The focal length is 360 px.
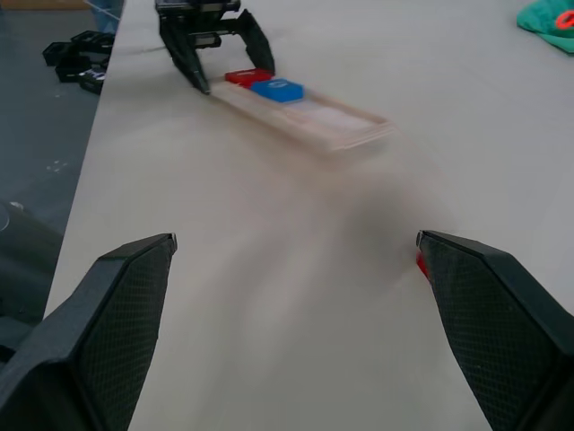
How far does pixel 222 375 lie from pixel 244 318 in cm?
2.7

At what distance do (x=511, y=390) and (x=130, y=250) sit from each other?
81mm

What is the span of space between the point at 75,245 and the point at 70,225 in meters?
0.018

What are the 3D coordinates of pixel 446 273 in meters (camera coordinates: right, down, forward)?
(0.042, 0.014, 0.089)

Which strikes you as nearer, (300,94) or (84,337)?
(84,337)

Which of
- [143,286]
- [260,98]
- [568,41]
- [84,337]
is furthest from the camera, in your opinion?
[568,41]

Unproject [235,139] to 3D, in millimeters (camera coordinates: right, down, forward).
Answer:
(-34, -57, 266)

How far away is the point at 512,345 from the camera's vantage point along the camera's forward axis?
0.063 metres

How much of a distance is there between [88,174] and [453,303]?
23.4cm

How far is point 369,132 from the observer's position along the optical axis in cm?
26.0

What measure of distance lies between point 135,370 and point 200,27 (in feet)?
1.049

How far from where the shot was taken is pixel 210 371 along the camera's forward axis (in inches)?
5.69

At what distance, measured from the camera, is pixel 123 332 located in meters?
0.067

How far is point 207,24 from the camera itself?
319mm

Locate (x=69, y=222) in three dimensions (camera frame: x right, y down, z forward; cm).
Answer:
(-12.3, 0.4, 20.5)

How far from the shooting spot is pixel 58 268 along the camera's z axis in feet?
0.593

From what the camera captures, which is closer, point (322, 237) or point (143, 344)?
point (143, 344)

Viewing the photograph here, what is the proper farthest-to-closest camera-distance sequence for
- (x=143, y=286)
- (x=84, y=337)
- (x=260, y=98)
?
(x=260, y=98)
(x=143, y=286)
(x=84, y=337)

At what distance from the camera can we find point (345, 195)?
22.4 centimetres

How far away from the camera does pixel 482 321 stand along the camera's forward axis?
0.237 feet

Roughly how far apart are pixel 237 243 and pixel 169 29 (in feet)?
0.670

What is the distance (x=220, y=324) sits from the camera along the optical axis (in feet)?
0.525

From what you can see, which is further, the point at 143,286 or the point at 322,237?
the point at 322,237
